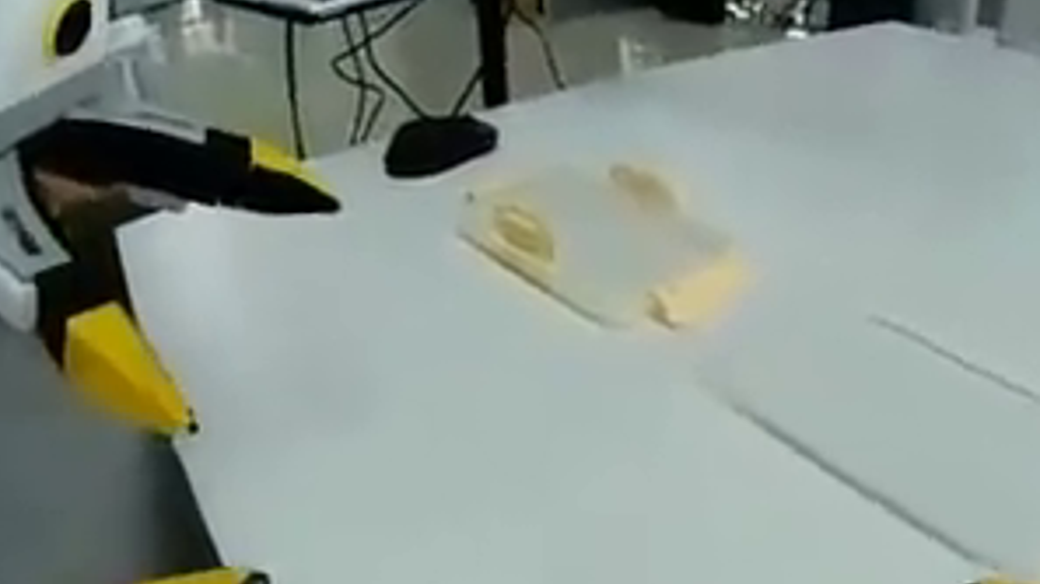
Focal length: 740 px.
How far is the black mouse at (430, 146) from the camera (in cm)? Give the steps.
Physical size ≈ 8.5 cm
Edges: (390, 146), (491, 146)
Apparent size = 491 - 390 = 101 px
Depth = focal length · physical size / apparent size = 740 · 8.5 / 101 = 62.3 cm
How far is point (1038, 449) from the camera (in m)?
0.280
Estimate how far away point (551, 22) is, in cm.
488.9
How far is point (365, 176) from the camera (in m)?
0.584
